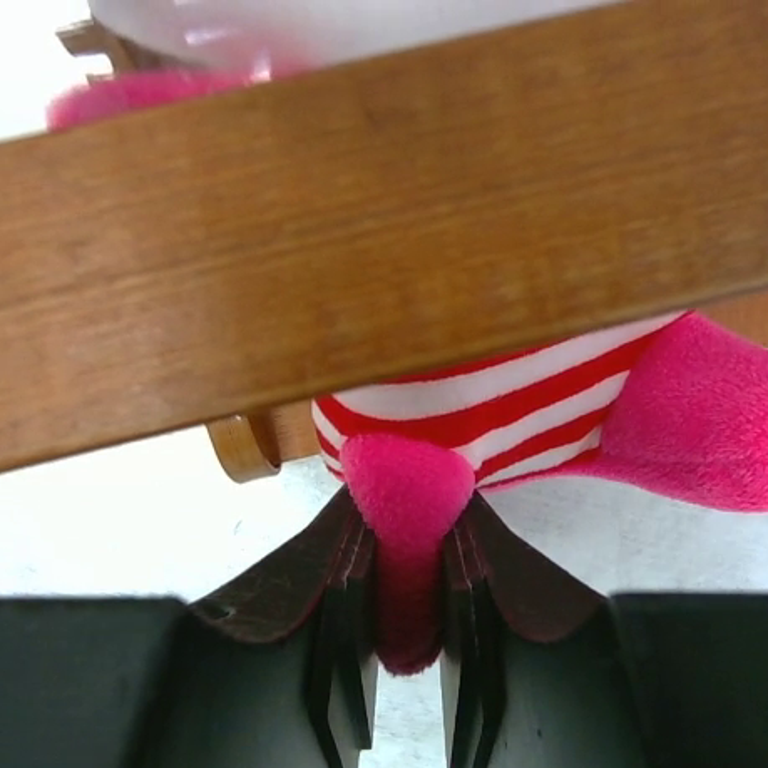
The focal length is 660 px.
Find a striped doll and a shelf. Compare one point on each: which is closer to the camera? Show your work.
Striped doll: at (491, 410), depth ≈ 11.1 cm
Shelf: at (382, 218), depth ≈ 3.9 cm
Compare the depths: 3.9 < 11.1
Answer: shelf
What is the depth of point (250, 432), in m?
0.169
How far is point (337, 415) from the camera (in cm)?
11.6
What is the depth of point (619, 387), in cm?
12.4
